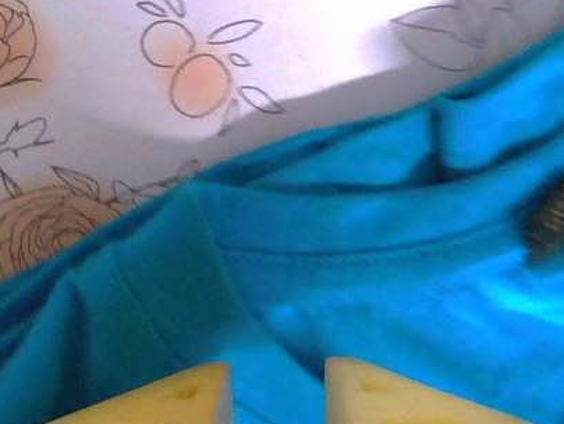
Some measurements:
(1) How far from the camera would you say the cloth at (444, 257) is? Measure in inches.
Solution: 4.6 inches
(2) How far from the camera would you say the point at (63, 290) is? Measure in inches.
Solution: 3.8 inches
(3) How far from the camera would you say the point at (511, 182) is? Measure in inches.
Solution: 4.6 inches
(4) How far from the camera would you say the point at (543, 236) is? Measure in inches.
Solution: 4.7 inches
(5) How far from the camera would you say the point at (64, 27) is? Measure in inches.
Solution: 3.7 inches
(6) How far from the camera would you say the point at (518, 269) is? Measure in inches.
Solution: 4.8 inches
